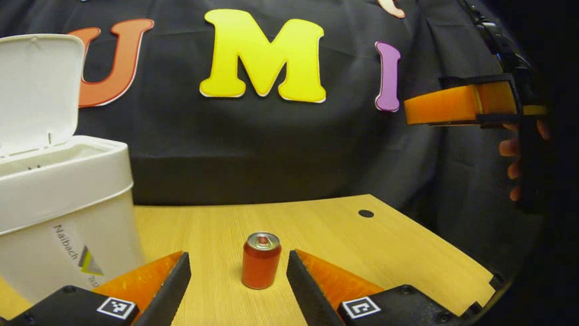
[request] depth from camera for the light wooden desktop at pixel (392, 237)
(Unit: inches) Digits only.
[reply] 20.0
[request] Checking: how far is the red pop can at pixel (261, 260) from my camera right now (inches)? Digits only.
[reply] 11.2
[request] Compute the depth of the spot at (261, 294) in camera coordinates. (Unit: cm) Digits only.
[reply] 29.9
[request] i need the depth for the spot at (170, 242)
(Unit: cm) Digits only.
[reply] 39.0
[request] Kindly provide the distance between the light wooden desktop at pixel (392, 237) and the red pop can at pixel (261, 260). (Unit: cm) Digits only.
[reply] 40.0
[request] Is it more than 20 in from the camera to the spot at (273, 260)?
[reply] No.
